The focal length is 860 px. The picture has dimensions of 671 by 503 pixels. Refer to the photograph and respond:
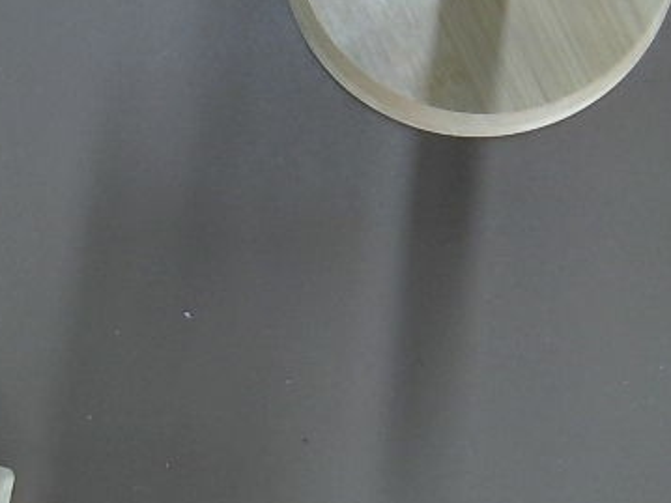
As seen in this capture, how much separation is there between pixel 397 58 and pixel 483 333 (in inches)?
4.27

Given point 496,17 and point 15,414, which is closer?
point 15,414

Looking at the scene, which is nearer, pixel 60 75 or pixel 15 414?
pixel 15 414

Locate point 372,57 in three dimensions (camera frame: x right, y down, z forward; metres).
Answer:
(0.014, -0.073, 0.336)

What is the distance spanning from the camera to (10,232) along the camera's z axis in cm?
32.8

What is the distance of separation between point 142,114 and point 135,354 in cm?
9.4

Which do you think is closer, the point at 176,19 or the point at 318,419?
the point at 318,419

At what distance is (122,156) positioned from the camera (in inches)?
13.19

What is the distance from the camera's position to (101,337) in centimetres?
32.4

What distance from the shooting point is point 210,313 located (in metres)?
0.327

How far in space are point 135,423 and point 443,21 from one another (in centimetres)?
19.1

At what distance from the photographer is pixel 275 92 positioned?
1.124ft

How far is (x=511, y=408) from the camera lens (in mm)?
328

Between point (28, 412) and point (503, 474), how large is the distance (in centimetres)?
18.1

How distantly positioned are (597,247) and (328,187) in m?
0.104

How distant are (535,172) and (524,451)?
0.106 metres

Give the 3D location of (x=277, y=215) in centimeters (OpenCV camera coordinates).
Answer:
(-2.2, -1.4, 33.5)

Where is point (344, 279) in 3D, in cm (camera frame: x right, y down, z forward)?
(0.3, 1.1, 33.2)

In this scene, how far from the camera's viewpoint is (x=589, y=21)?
0.342 metres

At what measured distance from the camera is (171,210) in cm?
33.3

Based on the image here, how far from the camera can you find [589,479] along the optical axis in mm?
326
